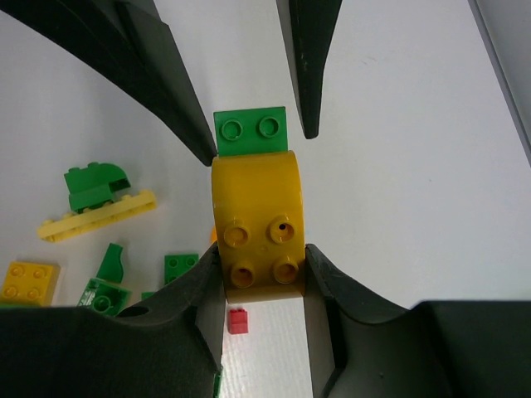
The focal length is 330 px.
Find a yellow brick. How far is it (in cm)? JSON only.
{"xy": [257, 194], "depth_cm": 11.7}
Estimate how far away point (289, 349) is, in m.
0.32
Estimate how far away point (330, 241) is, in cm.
35.7
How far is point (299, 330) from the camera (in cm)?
32.5
